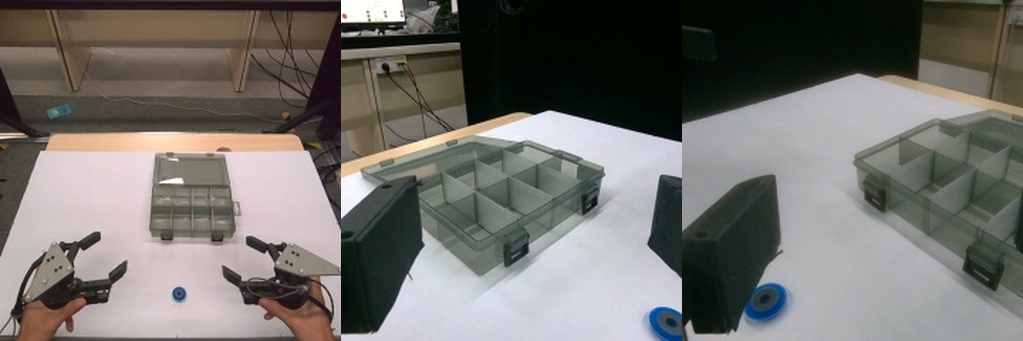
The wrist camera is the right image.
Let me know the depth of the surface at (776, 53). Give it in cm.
Its depth is about 88.0 cm.
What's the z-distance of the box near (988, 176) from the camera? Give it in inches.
10.3 in or so.
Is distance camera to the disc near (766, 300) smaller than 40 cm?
yes
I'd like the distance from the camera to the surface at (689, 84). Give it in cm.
Maybe 77.1 cm.
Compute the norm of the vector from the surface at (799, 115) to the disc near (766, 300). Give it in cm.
Around 34.7 cm.
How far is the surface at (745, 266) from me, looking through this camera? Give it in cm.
7.2 cm, roughly.
